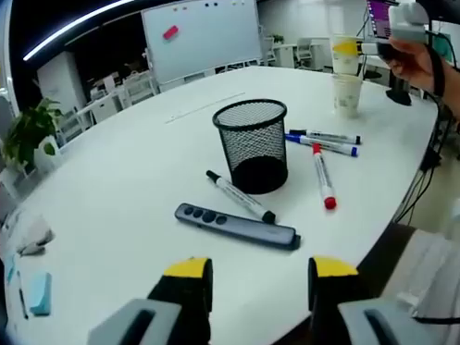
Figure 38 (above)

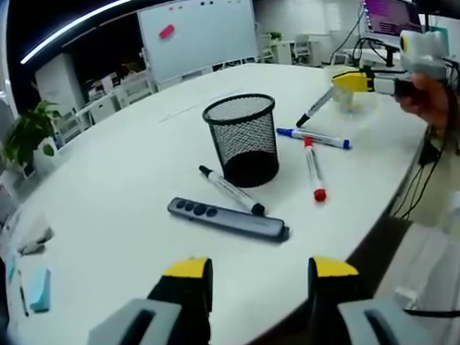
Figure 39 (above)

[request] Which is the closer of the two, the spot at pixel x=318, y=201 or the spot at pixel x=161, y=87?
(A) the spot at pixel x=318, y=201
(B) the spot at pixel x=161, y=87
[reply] A
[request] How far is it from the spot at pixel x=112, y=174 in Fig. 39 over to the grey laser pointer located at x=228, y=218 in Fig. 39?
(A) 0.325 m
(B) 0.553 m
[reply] A
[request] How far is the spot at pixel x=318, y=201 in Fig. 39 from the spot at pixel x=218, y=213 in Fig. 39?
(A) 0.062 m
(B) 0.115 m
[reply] B
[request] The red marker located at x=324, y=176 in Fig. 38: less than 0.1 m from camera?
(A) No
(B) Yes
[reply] A
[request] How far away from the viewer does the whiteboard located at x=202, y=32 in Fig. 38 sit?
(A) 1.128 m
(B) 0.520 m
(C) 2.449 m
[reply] A
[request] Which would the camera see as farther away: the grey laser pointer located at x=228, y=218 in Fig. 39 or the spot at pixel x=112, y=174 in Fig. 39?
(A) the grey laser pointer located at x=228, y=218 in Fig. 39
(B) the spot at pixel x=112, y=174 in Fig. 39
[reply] B
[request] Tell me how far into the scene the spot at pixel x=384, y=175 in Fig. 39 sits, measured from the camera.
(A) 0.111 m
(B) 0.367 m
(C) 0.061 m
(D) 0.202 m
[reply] D
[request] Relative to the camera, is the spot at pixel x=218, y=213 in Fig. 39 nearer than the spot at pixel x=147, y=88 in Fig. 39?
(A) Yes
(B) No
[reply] A
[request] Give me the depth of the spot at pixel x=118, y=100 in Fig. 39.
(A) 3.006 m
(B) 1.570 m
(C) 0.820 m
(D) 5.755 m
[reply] A
